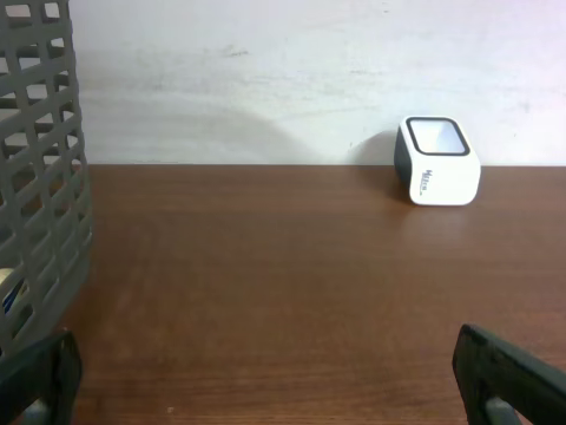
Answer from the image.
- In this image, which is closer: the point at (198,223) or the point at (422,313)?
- The point at (422,313)
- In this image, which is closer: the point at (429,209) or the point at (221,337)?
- The point at (221,337)
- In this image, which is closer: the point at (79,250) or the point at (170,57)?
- The point at (79,250)
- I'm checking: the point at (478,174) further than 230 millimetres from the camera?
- Yes
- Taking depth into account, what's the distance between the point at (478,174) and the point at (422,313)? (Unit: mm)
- 245 millimetres
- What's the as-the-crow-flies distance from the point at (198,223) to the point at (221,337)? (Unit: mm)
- 187 millimetres
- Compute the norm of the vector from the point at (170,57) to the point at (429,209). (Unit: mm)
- 428 millimetres
